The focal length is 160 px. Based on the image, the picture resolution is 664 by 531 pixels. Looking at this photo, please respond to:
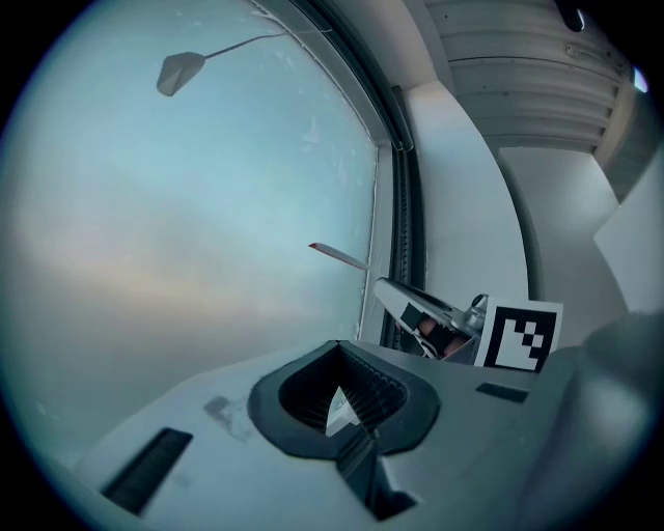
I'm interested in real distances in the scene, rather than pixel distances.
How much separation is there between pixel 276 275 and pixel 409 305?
0.463ft

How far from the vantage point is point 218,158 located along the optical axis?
108 millimetres

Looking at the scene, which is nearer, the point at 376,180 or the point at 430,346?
the point at 430,346

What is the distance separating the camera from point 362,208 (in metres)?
0.333

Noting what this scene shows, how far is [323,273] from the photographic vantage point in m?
0.228

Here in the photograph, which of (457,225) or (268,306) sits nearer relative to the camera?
(268,306)

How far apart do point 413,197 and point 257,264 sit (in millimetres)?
404

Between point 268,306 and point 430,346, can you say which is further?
point 268,306

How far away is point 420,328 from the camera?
0.134 meters

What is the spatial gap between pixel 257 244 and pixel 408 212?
33.6 centimetres

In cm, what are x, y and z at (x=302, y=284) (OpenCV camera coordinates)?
(-4.1, 2.4, 19.5)

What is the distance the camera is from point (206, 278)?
0.356ft

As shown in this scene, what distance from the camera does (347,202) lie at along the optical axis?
281 mm

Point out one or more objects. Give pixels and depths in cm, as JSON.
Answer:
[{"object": "squeegee blade", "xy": [337, 255], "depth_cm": 25.1}]

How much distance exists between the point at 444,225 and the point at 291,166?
377mm

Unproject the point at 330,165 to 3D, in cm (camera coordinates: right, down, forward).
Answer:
(-0.7, -17.1, 24.0)

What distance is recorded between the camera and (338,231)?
0.852ft

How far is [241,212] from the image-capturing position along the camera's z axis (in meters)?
0.132
